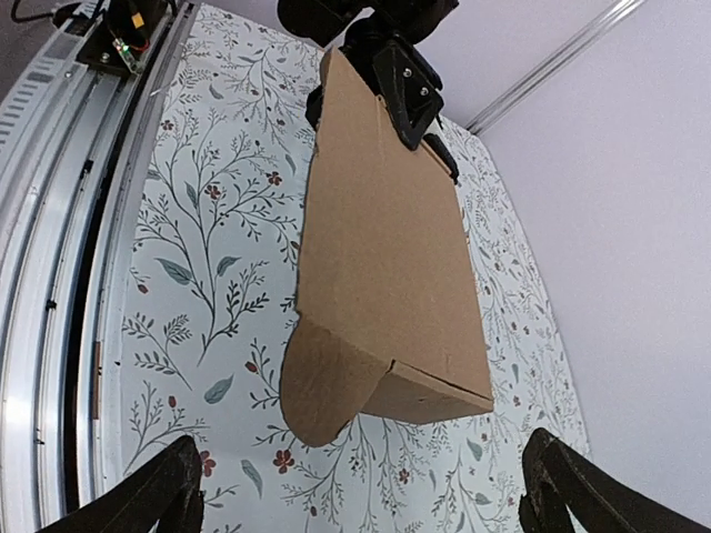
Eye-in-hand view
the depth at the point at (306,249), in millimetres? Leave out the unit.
117
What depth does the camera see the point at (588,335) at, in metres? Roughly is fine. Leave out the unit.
0.61
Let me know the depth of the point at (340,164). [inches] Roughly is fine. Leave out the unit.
6
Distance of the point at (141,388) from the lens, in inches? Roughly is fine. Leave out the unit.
9
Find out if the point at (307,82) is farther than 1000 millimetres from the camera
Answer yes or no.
no
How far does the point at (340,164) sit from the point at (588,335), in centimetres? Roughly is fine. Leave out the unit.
66
